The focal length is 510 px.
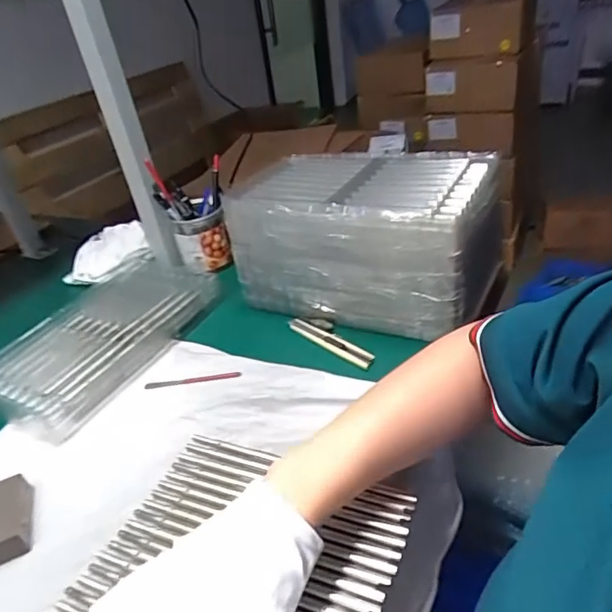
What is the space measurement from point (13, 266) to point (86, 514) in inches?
22.94

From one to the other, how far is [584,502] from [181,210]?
1.906 feet

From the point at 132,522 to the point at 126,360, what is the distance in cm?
20.0

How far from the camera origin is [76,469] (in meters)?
0.47

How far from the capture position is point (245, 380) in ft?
1.77

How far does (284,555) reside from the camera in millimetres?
312

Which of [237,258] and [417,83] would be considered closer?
[237,258]

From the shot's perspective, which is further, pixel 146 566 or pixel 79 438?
pixel 79 438

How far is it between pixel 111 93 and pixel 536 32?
1562 mm

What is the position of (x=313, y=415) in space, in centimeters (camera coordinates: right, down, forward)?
(0.7, 10.5, 48.4)

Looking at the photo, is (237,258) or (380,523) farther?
(237,258)

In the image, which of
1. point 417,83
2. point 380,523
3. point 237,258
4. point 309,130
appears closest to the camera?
point 380,523

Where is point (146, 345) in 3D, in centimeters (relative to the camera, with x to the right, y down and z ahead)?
(-18.5, 4.6, 58.9)

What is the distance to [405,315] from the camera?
0.54 metres

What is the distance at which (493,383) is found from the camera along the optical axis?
0.37m

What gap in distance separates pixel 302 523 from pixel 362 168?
16.49 inches

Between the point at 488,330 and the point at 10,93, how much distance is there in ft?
5.17

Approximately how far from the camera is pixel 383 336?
56.6cm

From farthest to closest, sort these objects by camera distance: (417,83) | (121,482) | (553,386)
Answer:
(417,83) → (121,482) → (553,386)

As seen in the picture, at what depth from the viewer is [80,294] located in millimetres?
764

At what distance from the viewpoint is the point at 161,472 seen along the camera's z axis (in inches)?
17.92

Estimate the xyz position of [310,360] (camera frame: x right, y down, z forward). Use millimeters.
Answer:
(5, 60, 561)

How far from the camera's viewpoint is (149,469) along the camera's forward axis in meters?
0.46
